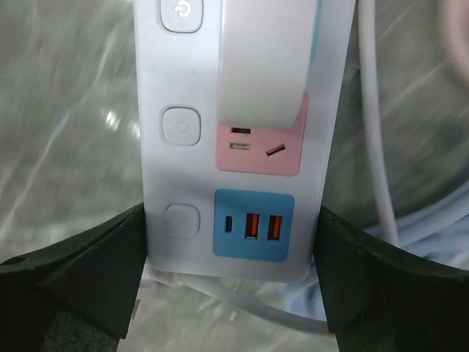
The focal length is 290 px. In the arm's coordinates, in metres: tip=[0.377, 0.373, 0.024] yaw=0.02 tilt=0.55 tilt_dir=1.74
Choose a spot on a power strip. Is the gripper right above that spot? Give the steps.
Power strip: at (233, 192)
Where the gripper would land: (229, 210)
Gap right in the image ≈ 0.004 m
Gap up in the image ≈ 0.020 m
Image right, in the arm's axes = (cos(yaw), sin(yaw)) = (cos(0.02), sin(0.02)) = (1.000, 0.020)
Image up, in the arm's axes = (-sin(yaw), cos(yaw)) = (-0.020, 1.000)
Move = gap right × image right + gap up × image up = 0.004 × (1.000, 0.020) + 0.020 × (-0.020, 1.000) = (0.004, 0.020) m
Target = tip + move = (0.377, 0.373) + (0.004, 0.020) = (0.381, 0.393) m
Distance to move = √(0.004² + 0.020²) = 0.02040 m
Lined up (within 0.02 m)? 0.02040 ≥ 0.02, so no
